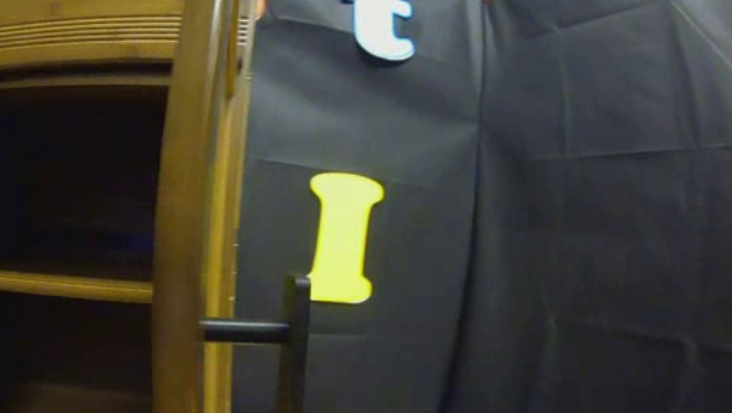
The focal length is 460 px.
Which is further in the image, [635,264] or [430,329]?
[430,329]

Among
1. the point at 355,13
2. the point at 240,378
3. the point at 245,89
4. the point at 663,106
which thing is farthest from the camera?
the point at 355,13

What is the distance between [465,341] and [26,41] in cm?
112.3

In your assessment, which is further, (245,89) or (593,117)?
(593,117)

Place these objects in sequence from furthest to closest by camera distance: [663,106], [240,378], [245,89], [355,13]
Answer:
[355,13] → [240,378] → [663,106] → [245,89]

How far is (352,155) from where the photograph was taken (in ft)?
3.437

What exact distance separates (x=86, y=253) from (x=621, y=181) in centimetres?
96.2

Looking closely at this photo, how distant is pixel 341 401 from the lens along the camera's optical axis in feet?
3.333

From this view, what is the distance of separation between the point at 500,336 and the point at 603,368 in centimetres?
29.5

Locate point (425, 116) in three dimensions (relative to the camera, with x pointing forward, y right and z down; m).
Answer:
(1.124, 0.156, -0.259)

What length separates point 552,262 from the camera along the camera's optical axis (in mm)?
909

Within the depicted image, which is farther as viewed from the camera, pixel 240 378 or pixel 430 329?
pixel 430 329

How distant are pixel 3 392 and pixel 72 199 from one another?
0.415 m

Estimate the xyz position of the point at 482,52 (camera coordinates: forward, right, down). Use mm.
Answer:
(1223, 349, -506)

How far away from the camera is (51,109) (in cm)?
42.9

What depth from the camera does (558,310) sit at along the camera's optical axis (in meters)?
0.867

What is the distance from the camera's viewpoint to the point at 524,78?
1062mm

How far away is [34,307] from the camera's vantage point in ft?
1.994

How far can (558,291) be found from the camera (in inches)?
34.63

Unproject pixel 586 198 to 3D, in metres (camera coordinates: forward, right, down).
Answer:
(0.861, 0.459, -0.030)

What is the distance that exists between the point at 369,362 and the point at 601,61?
96.4 cm

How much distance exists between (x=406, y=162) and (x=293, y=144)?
0.914 ft

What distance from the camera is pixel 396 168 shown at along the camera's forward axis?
42.66 inches
